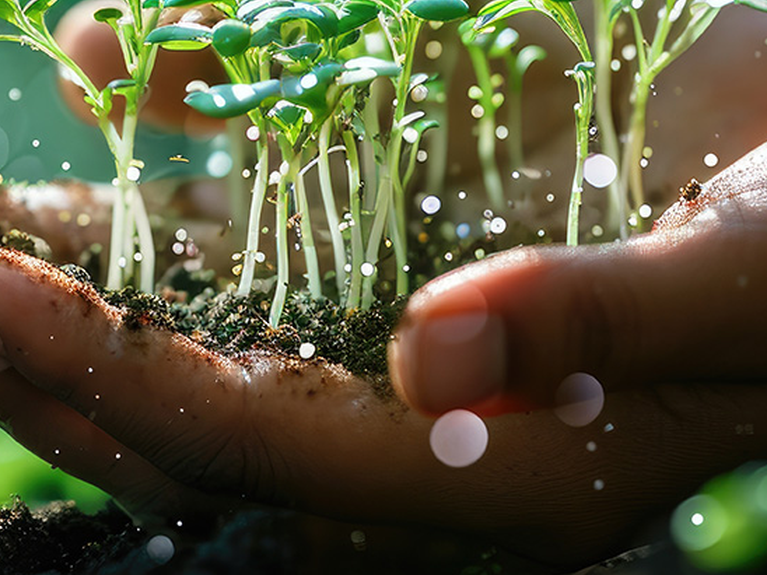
**What is the distance between the camera and the green leaf @ (233, 98) in cm?**
13.9

**What is the distance between the camera and the green plant in background @ (609, 13) in cm?**
18.6

**What is the distance between the camera and point (596, 474) in cm?**
13.5

